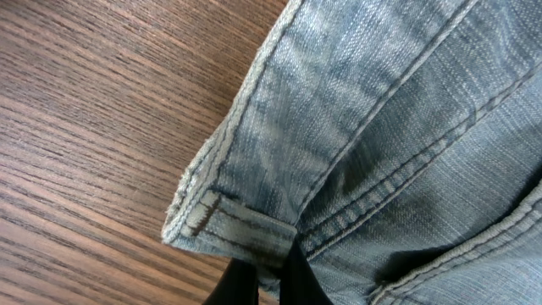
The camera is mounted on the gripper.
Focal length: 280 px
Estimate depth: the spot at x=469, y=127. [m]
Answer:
Approx. 0.099m.
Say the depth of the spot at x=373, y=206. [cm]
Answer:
Approx. 10.3cm.
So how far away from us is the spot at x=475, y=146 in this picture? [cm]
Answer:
Approx. 10.2cm.
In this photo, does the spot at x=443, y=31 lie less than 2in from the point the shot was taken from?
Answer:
No.
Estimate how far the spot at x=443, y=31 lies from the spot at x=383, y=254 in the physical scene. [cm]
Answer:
Approx. 8.4cm.
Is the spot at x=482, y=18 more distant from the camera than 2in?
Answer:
Yes.
